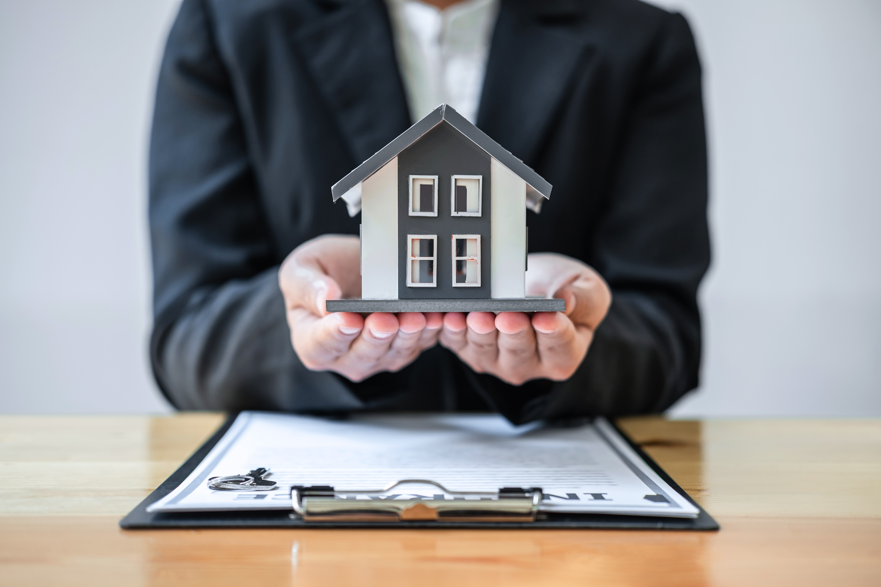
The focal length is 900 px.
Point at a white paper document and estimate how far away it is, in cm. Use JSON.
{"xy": [429, 456], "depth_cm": 41.3}
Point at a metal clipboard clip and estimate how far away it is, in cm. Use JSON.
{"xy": [416, 507], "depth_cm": 32.7}
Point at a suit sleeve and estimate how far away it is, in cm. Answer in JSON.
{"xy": [643, 253], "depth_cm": 60.9}
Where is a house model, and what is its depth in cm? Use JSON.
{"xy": [443, 222], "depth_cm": 41.1}
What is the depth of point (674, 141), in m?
0.627
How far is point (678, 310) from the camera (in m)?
0.600
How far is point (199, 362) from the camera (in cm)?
54.2
